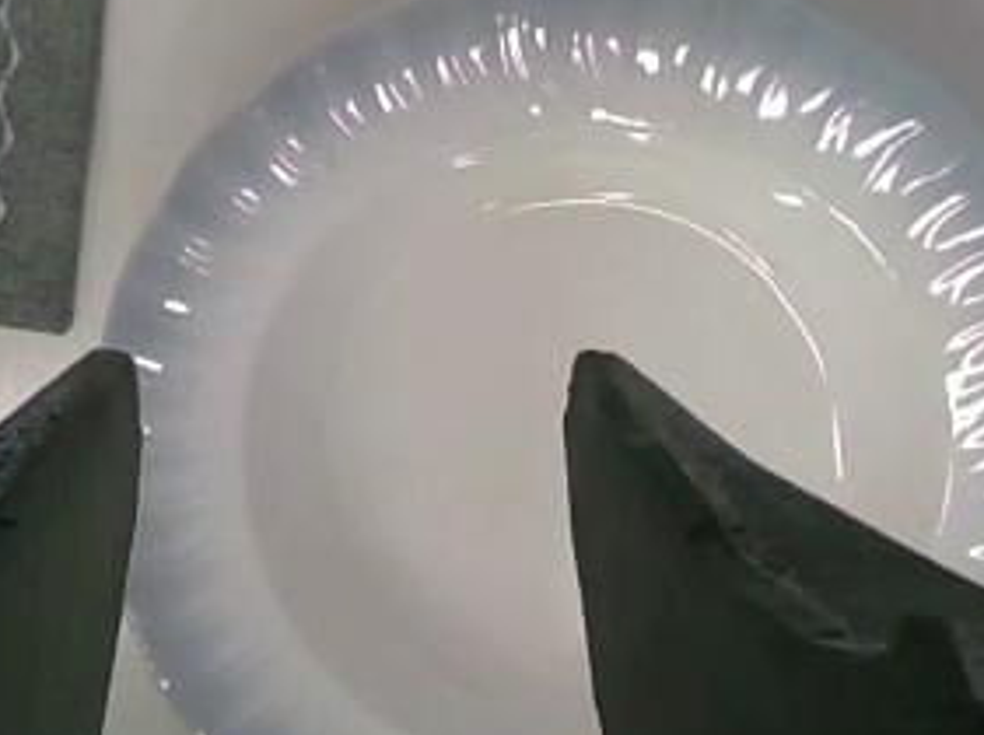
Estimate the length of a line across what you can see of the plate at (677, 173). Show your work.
True size ≈ 20.6 cm
Opposite edges: (174, 706), (982, 133)
Apparent size = sqrt((982 - 174)^2 + (706 - 133)^2) = 991 px
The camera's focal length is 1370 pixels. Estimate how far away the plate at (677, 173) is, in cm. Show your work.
Depth = focal length * true size / apparent size = 1370 * 20.6 / 991 = 28.5 cm
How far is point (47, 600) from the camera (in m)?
0.103
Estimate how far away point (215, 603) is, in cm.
29.6
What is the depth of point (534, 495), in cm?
31.3
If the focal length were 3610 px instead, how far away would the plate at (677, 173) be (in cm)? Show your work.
Depth = focal length * true size / apparent size = 3610 * 20.6 / 991 = 75.0 cm
